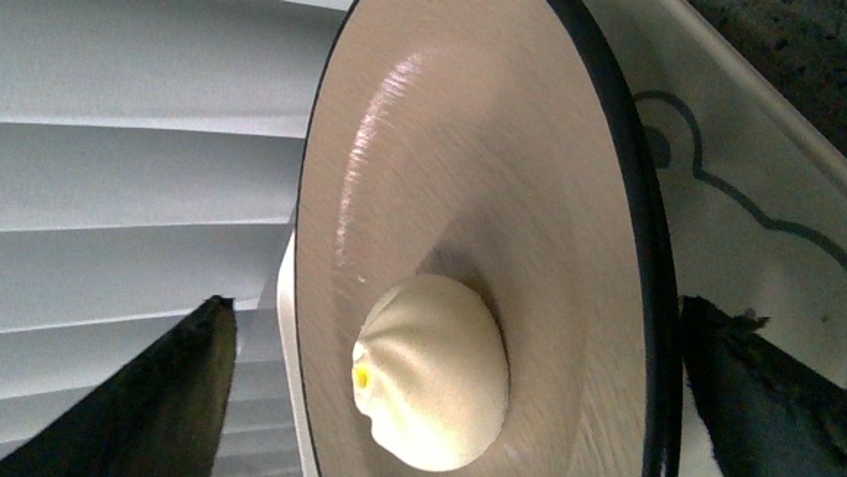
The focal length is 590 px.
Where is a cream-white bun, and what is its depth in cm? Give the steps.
Location: (433, 372)
Edge pixels: (430, 275), (430, 471)
Size in the image = 471 - 275 = 196 px
True size ~ 5.6 cm
Depth = focal length * true size / size in the image = 590 * 5.6 / 196 = 16.9 cm
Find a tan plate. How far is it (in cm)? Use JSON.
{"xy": [513, 118], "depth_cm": 16.5}
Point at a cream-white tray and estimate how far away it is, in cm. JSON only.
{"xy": [748, 178], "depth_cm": 12.6}
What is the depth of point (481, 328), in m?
0.171
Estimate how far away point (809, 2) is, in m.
0.119
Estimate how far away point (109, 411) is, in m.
0.070
